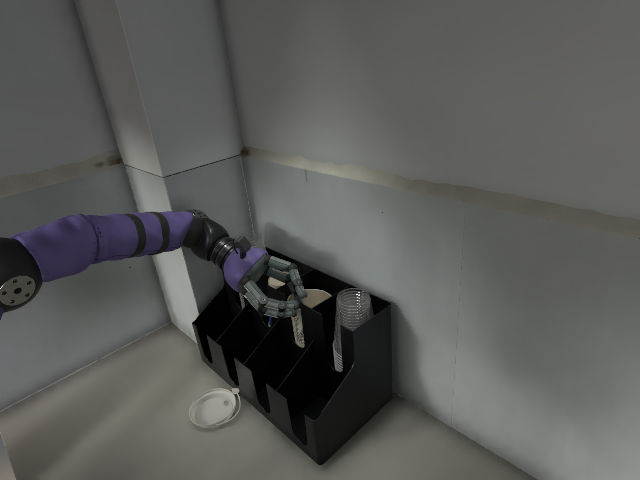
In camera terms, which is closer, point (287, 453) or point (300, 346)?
point (287, 453)

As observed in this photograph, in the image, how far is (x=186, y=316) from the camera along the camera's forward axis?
1027 mm

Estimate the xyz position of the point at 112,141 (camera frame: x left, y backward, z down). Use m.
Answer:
(0.453, -0.920, -0.215)

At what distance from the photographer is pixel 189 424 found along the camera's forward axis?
2.681 ft

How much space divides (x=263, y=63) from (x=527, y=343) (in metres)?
0.643

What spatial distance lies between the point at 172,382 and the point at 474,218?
0.725 m

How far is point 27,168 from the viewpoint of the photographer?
0.825 metres

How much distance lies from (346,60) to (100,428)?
2.687 feet

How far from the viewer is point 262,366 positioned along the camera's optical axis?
0.841 m

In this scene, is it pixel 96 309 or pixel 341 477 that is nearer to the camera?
pixel 341 477

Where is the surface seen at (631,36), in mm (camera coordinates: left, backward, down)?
(-293, -397, -191)

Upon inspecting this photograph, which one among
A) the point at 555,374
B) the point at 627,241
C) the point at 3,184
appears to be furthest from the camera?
the point at 3,184

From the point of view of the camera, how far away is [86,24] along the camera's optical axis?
0.806 meters

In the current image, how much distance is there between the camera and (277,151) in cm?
85.0

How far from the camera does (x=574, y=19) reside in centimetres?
42.3

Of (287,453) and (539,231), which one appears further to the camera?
(287,453)

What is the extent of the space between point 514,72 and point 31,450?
1.016 meters

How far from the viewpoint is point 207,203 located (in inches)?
35.47

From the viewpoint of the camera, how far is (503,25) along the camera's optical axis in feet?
1.546

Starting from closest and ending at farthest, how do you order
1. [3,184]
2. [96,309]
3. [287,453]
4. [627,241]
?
[627,241]
[287,453]
[3,184]
[96,309]

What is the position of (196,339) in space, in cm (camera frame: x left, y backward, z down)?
(27.9, -95.2, 22.4)

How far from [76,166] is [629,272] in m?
0.965

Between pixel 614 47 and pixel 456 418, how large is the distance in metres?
0.602
